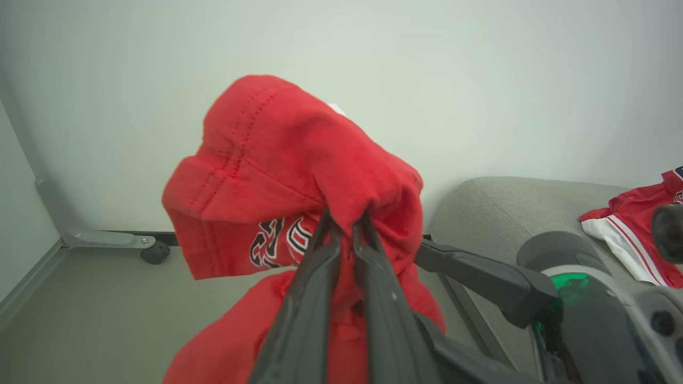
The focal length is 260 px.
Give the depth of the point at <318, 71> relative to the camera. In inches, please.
roughly 22.4 inches
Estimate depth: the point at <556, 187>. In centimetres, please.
roughly 72.2 centimetres
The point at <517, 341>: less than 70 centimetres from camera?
yes
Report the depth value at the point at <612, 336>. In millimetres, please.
roughly 98 millimetres
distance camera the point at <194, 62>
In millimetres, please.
roughly 516 millimetres
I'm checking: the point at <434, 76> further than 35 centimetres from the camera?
yes
